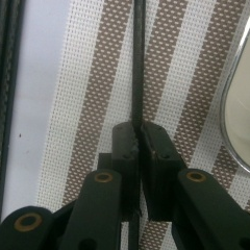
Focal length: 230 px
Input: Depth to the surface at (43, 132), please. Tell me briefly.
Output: Its depth is about 110 mm.
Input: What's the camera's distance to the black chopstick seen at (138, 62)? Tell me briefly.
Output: It's roughly 99 mm from the lens.
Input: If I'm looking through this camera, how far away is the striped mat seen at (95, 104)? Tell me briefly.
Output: Its depth is about 106 mm.
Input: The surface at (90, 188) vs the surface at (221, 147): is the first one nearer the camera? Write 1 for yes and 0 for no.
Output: 1
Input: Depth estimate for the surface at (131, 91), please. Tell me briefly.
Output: It's 104 mm away.
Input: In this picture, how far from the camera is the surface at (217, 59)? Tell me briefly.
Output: It's roughly 100 mm from the lens.
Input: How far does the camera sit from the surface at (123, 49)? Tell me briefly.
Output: Maybe 100 mm.
